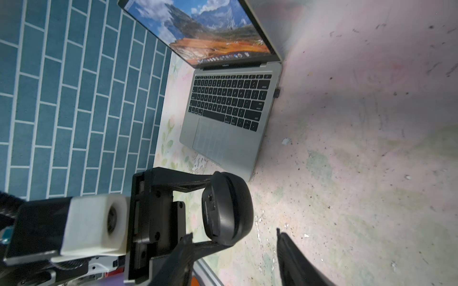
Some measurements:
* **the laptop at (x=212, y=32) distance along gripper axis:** 269 millimetres
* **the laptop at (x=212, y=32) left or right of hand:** left
